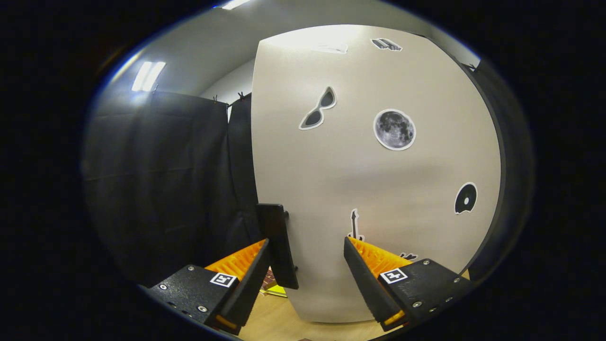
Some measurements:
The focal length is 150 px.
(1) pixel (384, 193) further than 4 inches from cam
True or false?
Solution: true
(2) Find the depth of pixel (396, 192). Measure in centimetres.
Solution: 12.9 centimetres
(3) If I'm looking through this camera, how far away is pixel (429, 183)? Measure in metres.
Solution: 0.115 metres
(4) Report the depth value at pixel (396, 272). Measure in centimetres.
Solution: 6.8 centimetres
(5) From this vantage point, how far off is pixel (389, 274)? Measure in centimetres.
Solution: 6.8 centimetres
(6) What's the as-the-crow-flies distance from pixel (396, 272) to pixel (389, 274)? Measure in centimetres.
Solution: 0.5 centimetres
